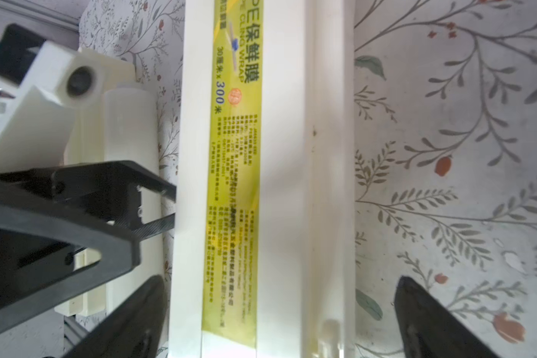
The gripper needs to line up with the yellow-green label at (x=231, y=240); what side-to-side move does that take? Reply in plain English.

The left/right gap between the gripper fingers and the yellow-green label measures 1.1 in to the left.

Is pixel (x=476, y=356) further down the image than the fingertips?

Yes.

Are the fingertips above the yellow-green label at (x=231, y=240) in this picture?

No.

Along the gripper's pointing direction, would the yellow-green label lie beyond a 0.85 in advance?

Yes

